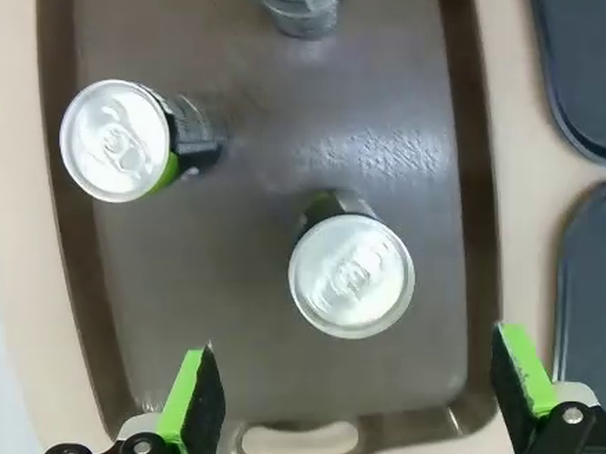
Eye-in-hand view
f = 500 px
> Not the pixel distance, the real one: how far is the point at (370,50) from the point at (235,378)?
~24.4 cm.
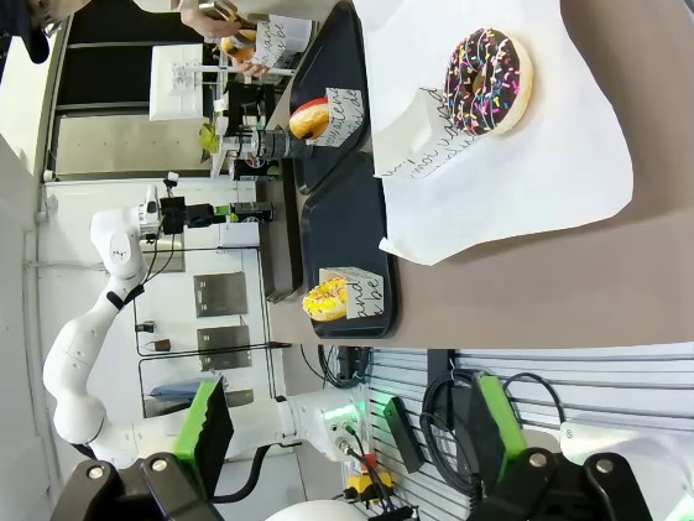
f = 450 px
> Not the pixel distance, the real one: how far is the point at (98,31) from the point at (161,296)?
~251.0 cm.
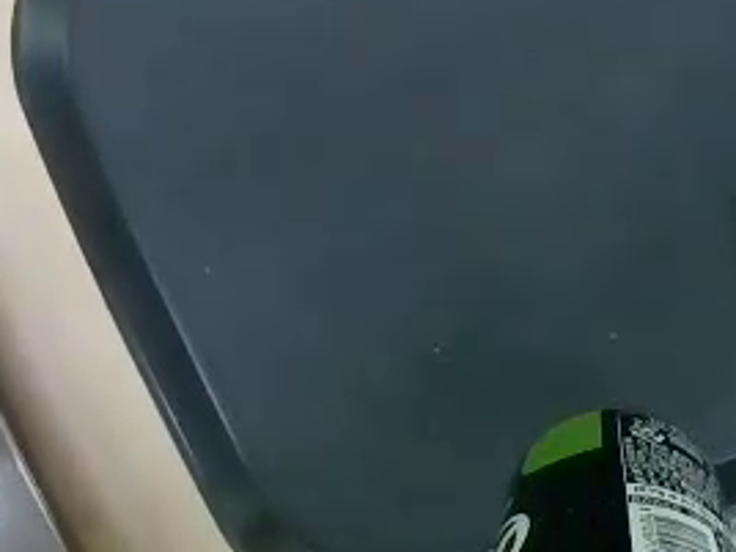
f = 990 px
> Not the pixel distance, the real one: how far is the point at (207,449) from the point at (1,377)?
~8.3 cm.
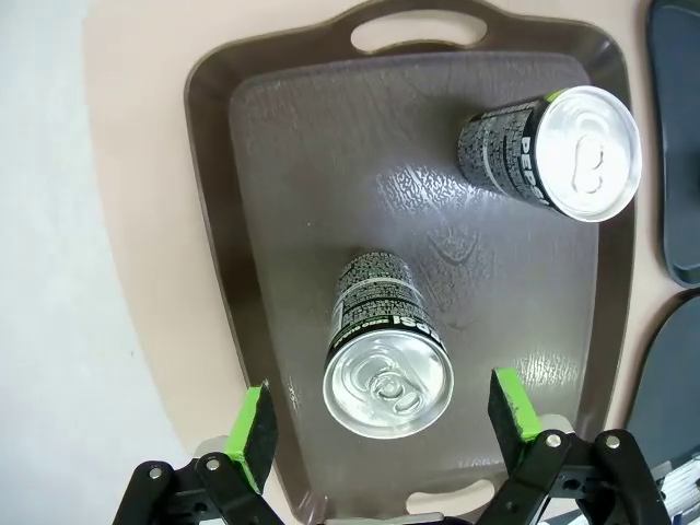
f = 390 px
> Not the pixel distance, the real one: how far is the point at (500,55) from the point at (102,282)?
~32.3 cm.
